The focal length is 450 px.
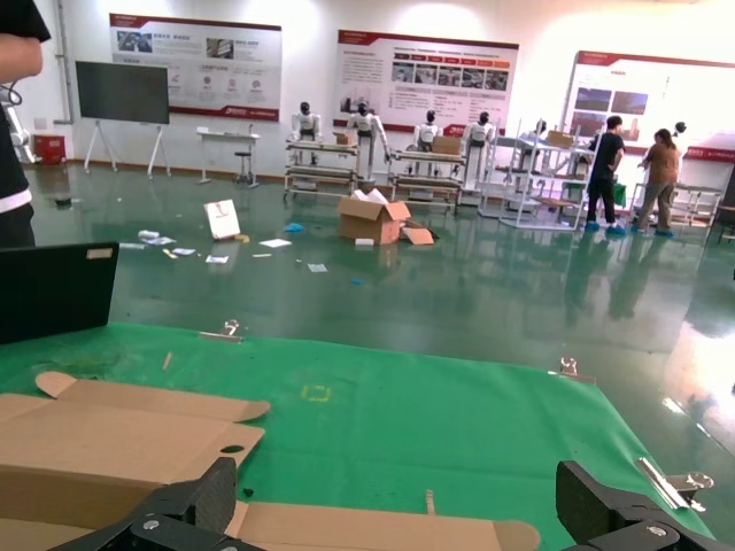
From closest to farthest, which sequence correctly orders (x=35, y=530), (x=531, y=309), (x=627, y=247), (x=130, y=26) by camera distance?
(x=35, y=530) < (x=531, y=309) < (x=627, y=247) < (x=130, y=26)

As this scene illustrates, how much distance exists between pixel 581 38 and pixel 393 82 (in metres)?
2.249

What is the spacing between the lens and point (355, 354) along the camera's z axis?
0.762 metres

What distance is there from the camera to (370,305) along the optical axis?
10.065ft

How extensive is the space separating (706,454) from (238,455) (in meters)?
2.015

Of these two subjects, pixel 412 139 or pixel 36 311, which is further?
pixel 412 139

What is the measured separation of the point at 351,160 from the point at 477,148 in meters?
1.697

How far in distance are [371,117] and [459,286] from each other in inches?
126.61

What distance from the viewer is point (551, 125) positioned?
549.5cm

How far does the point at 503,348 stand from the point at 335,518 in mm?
2307

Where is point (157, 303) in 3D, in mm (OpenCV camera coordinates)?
(-1360, 161, 2874)

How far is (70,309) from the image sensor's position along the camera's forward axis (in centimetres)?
70.4

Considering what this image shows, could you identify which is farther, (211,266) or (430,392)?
(211,266)

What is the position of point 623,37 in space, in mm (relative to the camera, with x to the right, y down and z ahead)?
(2903, -2770, 5103)

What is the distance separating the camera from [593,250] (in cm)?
470.4

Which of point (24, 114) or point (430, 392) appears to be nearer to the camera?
point (430, 392)

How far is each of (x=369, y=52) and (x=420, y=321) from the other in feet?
13.791

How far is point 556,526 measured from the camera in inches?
17.56

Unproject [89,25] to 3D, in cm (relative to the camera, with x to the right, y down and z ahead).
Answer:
(-360.2, -324.4, 570.2)

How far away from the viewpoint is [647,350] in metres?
2.650

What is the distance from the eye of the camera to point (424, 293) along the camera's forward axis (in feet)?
10.938

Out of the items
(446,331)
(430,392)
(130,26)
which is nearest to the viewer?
(430,392)

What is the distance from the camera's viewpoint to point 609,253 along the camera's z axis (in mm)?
4688
